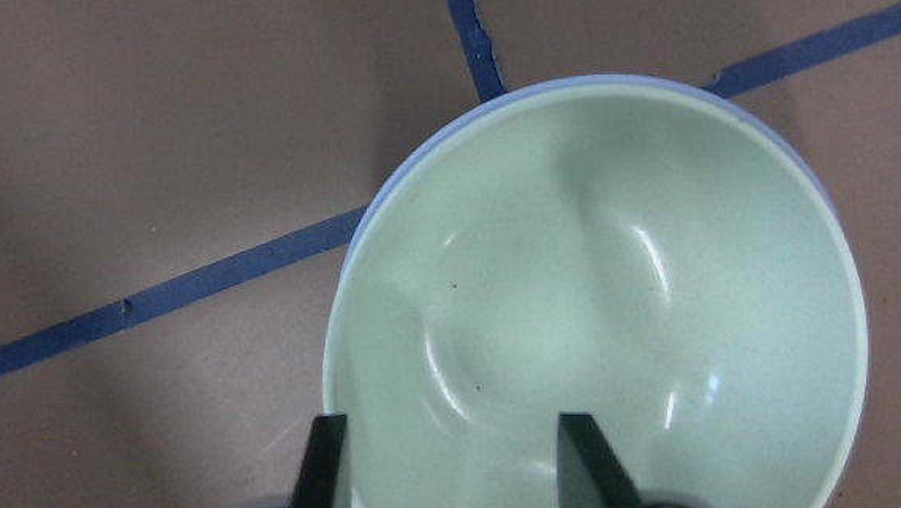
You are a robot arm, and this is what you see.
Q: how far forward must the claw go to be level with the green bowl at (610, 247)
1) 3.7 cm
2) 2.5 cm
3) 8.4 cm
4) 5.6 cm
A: 3
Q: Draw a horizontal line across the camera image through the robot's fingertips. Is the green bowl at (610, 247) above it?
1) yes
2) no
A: 1
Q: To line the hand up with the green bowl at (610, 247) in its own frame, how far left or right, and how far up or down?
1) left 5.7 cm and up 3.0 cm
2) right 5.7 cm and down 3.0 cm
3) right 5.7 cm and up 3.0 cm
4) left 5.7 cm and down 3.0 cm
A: 3
